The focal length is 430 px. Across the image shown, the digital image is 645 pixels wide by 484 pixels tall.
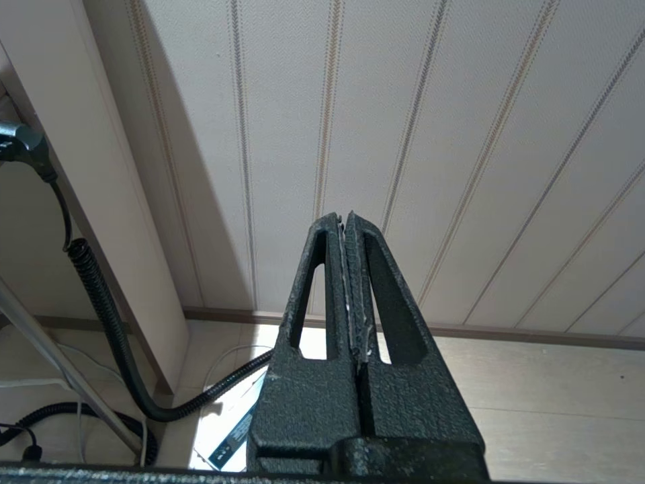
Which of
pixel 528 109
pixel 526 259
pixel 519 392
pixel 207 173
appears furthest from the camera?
pixel 519 392

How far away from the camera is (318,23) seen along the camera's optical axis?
59.7 centimetres

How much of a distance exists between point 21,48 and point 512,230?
0.834m

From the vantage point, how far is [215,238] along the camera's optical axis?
91.4 centimetres

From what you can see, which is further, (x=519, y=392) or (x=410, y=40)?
(x=519, y=392)

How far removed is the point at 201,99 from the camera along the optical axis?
68.1 centimetres

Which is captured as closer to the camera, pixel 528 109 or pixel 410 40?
pixel 410 40

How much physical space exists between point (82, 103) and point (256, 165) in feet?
0.976

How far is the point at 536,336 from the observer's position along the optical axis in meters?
1.129

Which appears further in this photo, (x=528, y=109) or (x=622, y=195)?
(x=622, y=195)

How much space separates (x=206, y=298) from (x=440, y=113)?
69.7 cm

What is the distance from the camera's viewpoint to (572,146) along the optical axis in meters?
0.735

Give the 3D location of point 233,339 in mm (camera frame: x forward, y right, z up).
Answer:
(1092, -227, -246)

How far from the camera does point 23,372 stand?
994 millimetres

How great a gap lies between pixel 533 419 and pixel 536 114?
69.5 centimetres

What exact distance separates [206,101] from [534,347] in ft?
3.240

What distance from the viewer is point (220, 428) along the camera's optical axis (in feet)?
3.115

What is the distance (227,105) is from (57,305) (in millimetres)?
700

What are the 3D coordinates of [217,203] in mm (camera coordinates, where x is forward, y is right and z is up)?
(839, -206, 75)

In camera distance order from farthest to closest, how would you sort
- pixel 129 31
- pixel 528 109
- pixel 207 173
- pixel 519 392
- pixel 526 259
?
pixel 519 392
pixel 526 259
pixel 207 173
pixel 528 109
pixel 129 31

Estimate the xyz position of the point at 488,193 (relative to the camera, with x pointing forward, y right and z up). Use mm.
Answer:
(812, 304, 89)

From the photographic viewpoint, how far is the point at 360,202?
32.74 inches

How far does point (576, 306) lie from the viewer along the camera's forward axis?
1048 mm
